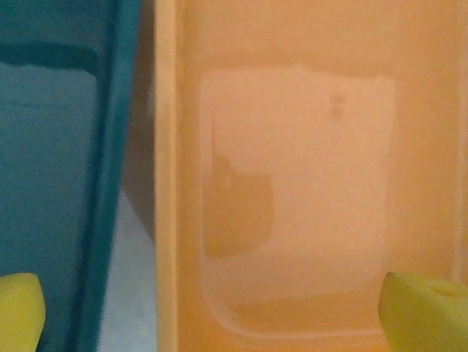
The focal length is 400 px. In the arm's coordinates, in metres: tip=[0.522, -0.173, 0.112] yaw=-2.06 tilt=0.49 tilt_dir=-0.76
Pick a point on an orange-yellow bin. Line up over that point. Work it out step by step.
Orange-yellow bin: pixel (315, 101)
Where the gripper would land: (184, 231)
Gap right in the picture ≈ 0.061 m
Gap up in the picture ≈ 0.055 m
Picture right, in the arm's axes = (cos(yaw), sin(yaw)) = (cos(-2.06), sin(-2.06)) = (-0.470, -0.883)
Picture up, in the arm's axes = (-sin(yaw), cos(yaw)) = (0.883, -0.470)
Move = gap right · picture right + gap up · picture up = 0.061 · (-0.470, -0.883) + 0.055 · (0.883, -0.470) = (0.020, -0.080) m
Target = tip + move = (0.522, -0.173) + (0.020, -0.080) = (0.542, -0.253) m
Length of the move = √(0.020² + (-0.080)²) = 0.082 m
Lined up before moving (within 0.02 m)? 0.082 ≥ 0.02, so no
